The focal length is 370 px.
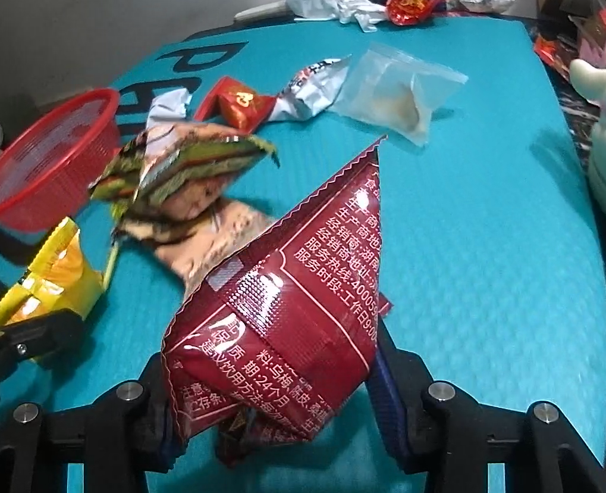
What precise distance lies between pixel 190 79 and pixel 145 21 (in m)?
0.398

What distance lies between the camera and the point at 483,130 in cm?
22.1

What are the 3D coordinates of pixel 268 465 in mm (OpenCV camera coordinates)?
(-13, 89, 128)

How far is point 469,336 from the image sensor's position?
142 mm

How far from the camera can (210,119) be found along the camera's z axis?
30.1cm

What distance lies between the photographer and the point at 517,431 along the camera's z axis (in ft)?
0.219

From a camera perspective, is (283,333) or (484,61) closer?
(283,333)

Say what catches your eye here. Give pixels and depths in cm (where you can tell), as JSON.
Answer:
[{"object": "clear bag", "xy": [398, 97]}, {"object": "dark red snack bag", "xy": [294, 306], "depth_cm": 8.5}, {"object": "small red packet", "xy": [244, 103], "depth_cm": 26.9}, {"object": "silver wrapper", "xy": [312, 89], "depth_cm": 26.7}]

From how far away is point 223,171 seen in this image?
0.590 feet

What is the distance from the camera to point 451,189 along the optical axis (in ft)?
0.646

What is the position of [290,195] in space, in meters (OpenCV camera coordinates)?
(-0.008, -0.032, 0.228)

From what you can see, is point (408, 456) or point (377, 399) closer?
point (408, 456)

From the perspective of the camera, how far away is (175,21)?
0.607 metres

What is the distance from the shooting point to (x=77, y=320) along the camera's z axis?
0.527 ft

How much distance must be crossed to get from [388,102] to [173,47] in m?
0.468

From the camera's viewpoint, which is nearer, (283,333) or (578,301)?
(283,333)

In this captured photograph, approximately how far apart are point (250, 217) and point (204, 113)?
14.1 cm

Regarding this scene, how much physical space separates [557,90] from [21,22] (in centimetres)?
127.5
